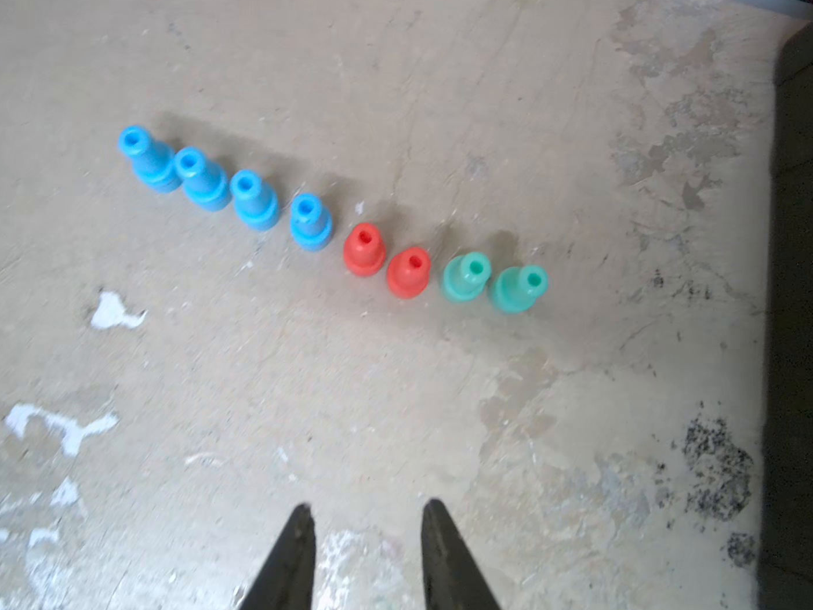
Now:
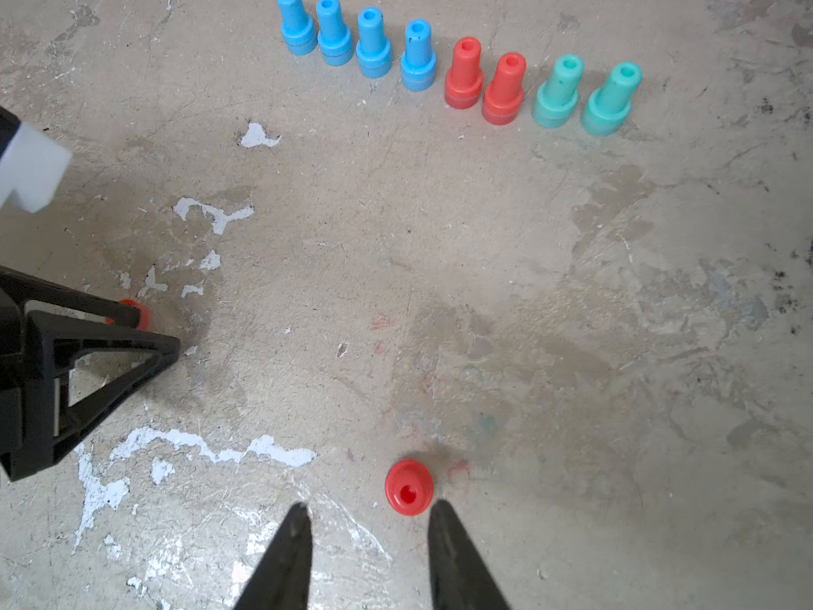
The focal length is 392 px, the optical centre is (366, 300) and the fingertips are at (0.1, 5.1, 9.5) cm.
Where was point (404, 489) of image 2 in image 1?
out of view
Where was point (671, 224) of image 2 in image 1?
[571, 417]
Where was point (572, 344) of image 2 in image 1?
[479, 561]
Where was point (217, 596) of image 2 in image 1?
out of view
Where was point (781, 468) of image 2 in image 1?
out of view
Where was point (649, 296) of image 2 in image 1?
[550, 500]
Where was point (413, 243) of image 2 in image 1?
[314, 453]
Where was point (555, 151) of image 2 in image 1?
[462, 332]
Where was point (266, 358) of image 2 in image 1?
out of view
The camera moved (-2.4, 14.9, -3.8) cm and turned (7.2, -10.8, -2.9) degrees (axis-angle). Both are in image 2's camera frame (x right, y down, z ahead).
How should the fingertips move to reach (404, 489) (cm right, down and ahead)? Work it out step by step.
In image 1: out of view, so can't triangulate
Depth ~ 19.2 cm
Right of the camera ~ 1.8 cm
Down from the camera ~ 8.6 cm
From the fingertips = (right, down, depth) - fingertips = (1.8, 8.6, 19.2) - (0.1, 5.1, 9.5) = (1.7, 3.5, 9.7) cm
Between the fingers? no
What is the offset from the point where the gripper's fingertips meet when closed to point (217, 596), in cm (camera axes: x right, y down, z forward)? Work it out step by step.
In image 1: out of view, so can't triangulate
Depth ~ 21.6 cm
Right of the camera ~ -8.3 cm
Down from the camera ~ 15.2 cm
From the fingertips = (right, down, depth) - fingertips = (-8.3, 15.2, 21.6) - (0.1, 5.1, 9.5) = (-8.4, 10.1, 12.1) cm
Between the fingers? no
